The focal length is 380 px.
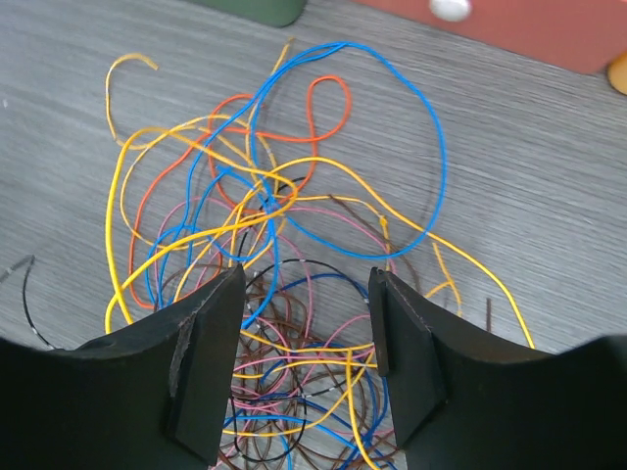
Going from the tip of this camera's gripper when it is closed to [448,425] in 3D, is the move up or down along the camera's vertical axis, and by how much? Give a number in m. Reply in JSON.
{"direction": "down", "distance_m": 0.017}

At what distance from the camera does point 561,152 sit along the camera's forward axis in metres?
0.23

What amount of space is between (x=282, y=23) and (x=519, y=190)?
18.5cm

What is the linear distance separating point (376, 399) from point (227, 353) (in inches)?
5.32

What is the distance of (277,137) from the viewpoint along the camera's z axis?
9.59 inches

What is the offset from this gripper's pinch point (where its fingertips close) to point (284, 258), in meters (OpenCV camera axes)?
(-0.017, -0.003, 0.096)

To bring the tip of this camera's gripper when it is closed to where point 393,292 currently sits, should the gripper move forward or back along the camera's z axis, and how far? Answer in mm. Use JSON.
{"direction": "back", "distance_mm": 29}

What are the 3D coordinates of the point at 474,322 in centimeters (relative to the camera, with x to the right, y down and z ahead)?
(9.4, 5.2, 22.5)

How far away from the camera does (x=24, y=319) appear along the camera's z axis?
0.27m

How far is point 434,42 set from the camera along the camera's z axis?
9.55 inches

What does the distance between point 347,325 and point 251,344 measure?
0.06 m

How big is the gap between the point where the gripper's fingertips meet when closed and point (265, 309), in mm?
102

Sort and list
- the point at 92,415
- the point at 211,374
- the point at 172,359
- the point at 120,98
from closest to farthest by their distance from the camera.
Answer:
the point at 92,415 → the point at 172,359 → the point at 211,374 → the point at 120,98

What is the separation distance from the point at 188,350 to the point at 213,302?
0.02 metres

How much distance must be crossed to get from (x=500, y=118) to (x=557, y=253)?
87mm

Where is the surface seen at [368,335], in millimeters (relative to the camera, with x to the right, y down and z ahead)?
(33, 61, 232)

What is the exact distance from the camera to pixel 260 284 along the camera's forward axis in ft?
0.81

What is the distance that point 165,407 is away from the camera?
0.241 ft

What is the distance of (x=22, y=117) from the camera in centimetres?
28.7

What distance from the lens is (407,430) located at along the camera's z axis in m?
0.10

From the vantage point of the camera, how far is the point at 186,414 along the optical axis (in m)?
0.09

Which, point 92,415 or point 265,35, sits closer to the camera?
point 92,415

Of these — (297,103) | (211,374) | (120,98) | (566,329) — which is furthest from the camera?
(120,98)

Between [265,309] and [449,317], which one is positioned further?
[265,309]

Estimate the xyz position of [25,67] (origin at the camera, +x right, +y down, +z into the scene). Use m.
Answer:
(-0.221, -0.128, 0.290)

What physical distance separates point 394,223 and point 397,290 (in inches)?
4.83

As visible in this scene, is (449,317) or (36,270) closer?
(449,317)
